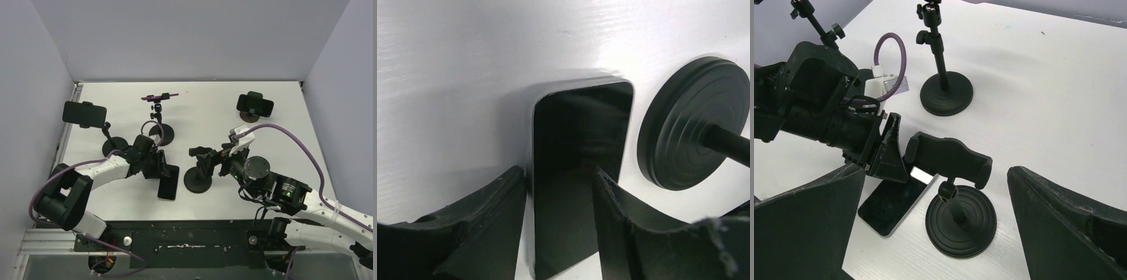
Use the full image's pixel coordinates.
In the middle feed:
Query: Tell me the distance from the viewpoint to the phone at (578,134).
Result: The camera is 14.9cm from the phone at (578,134).
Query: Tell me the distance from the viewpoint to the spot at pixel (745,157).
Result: The camera is 17.0cm from the spot at pixel (745,157).
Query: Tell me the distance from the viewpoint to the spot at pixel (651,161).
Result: The camera is 19.0cm from the spot at pixel (651,161).
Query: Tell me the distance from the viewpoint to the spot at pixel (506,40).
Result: The camera is 11.7cm from the spot at pixel (506,40).
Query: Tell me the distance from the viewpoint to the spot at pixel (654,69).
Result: The camera is 16.5cm from the spot at pixel (654,69).
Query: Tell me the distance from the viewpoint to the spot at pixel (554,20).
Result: The camera is 12.3cm from the spot at pixel (554,20).
